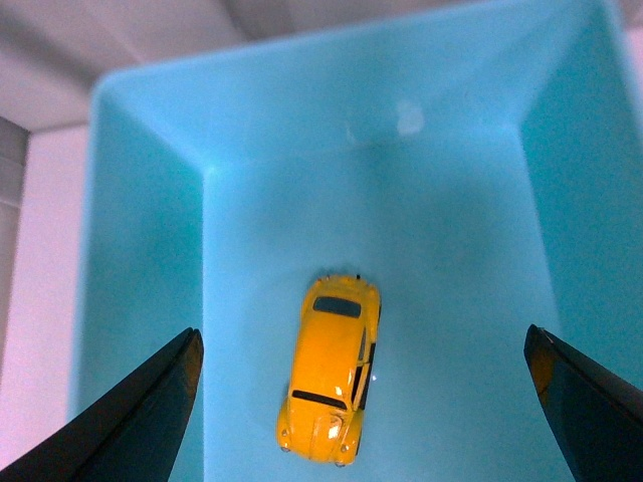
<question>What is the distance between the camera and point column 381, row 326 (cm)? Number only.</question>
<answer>24</answer>
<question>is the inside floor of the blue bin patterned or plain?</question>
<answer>it's plain blue with no printed pattern on it.</answer>
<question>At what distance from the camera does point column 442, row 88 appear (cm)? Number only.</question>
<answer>22</answer>
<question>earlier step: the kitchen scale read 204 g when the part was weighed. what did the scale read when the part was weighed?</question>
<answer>it read 204 g</answer>
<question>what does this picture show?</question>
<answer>a small yellow-orange toy car sits inside a light blue bin, with two dark gripper fingers reaching in from the sides.</answer>
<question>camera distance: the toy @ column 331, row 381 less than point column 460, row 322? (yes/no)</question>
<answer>yes</answer>
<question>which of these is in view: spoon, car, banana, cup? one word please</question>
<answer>car</answer>
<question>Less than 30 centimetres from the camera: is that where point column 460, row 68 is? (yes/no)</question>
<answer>yes</answer>
